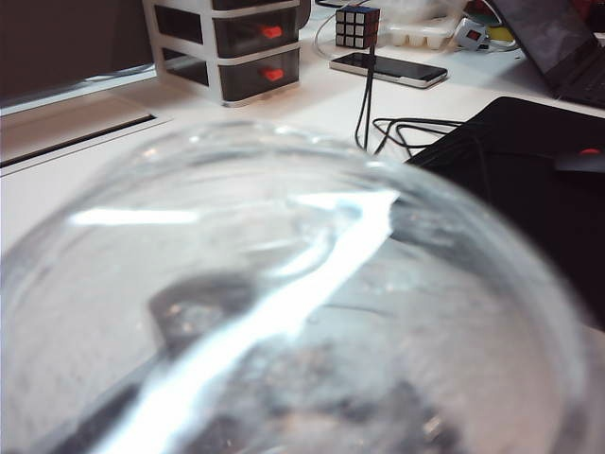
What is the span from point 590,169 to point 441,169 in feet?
0.389

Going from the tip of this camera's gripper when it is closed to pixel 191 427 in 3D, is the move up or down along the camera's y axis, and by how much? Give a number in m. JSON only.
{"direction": "down", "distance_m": 0.039}

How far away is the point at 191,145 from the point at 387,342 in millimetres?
306

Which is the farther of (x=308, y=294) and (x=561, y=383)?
(x=308, y=294)

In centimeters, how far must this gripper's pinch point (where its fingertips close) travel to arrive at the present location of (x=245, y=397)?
8.9

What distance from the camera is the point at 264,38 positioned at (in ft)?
1.677

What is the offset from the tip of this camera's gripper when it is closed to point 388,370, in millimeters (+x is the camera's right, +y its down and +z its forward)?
(43, 24, 93)

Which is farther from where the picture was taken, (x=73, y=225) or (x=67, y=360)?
(x=73, y=225)

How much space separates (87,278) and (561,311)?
10.80 inches

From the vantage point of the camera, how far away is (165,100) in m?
0.538

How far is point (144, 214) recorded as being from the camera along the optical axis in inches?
12.85

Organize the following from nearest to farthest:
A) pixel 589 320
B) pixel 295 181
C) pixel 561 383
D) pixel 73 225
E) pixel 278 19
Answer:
pixel 561 383
pixel 589 320
pixel 73 225
pixel 295 181
pixel 278 19

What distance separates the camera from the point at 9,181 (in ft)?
1.221

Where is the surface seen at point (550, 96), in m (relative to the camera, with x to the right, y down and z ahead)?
(0.310, -0.169, 0.558)

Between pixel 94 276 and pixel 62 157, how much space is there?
0.205 m

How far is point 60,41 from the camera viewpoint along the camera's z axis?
0.498 metres

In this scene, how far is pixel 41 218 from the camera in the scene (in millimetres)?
328

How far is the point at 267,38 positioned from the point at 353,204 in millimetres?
285

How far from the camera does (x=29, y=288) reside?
0.258 meters

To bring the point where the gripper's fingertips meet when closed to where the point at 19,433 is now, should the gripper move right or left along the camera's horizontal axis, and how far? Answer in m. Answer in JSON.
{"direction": "left", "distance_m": 0.110}

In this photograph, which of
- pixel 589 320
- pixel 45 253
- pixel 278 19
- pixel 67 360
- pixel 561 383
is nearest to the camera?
pixel 561 383

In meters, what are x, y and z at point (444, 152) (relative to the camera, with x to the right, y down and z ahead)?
(0.128, -0.072, 0.412)

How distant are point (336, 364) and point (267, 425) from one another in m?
0.039

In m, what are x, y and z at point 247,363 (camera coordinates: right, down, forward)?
(-0.028, 0.060, 0.190)

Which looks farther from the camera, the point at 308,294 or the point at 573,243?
the point at 573,243

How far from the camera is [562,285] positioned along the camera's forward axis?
0.261 m

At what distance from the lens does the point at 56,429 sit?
173 millimetres
